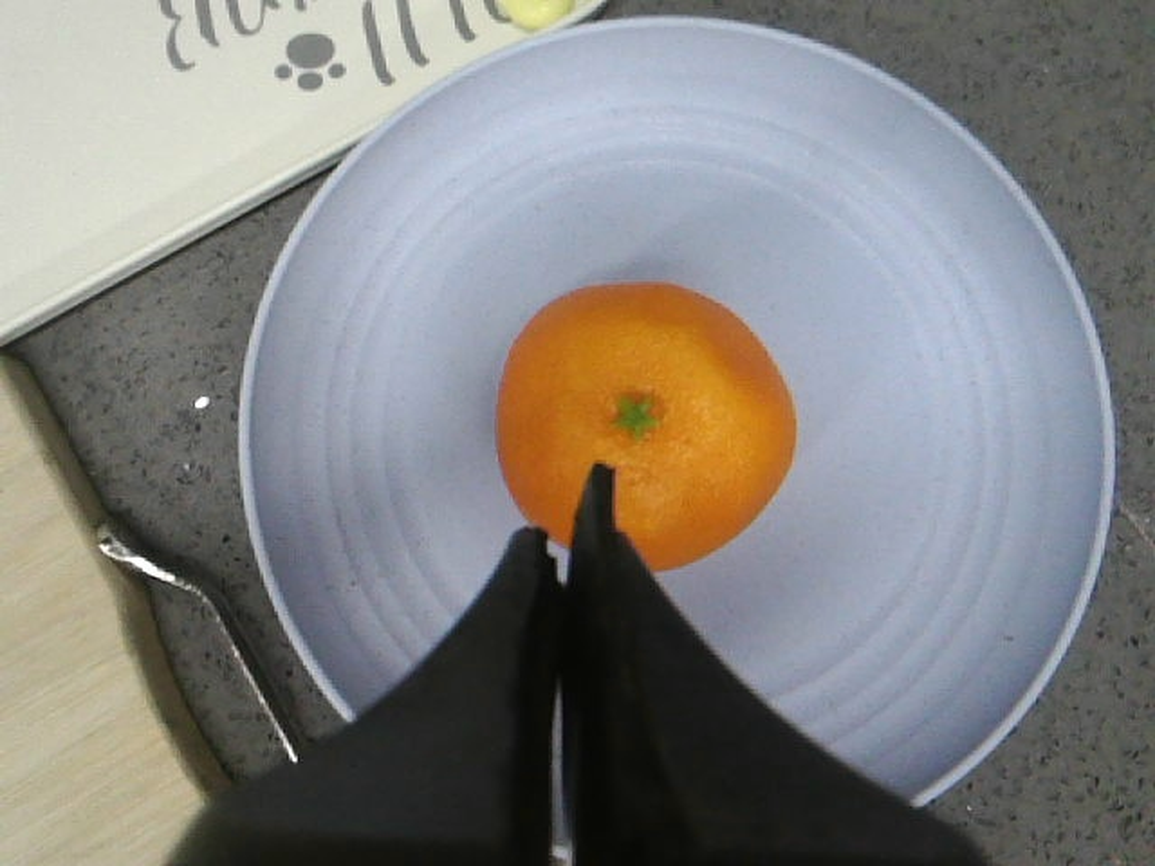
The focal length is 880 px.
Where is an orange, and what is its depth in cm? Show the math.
Pixel: (636, 377)
Edge pixels: (500, 381), (789, 461)
Size in the image = √((789 - 500)² + (461 - 381)²) = 300 px
Real size ≈ 7.3 cm
Depth = focal length · real size / size in the image = 880 · 7.3 / 300 = 21.4 cm
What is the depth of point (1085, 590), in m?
0.22
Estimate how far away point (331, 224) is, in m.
0.24
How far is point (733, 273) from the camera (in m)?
0.27
